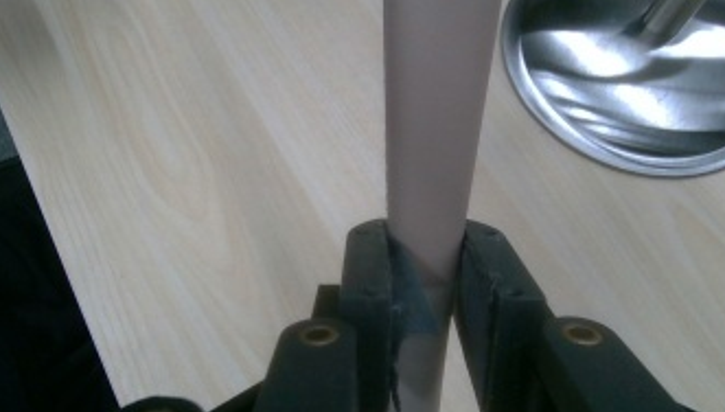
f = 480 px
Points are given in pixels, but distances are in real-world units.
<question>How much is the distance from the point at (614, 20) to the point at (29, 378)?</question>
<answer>A string stretched from the point at (614, 20) to the point at (29, 378) would measure 380 mm.</answer>
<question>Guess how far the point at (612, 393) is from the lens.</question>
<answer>The point at (612, 393) sits 57 mm from the camera.</answer>
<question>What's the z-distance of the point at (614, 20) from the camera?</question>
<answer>The estimated depth of the point at (614, 20) from the camera is 243 mm.</answer>
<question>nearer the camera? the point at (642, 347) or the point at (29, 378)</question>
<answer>Depth-wise, of the point at (642, 347) and the point at (29, 378), the nearer is the point at (642, 347).</answer>
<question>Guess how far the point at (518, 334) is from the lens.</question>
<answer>From the viewpoint of this photo, the point at (518, 334) is 74 mm away.</answer>
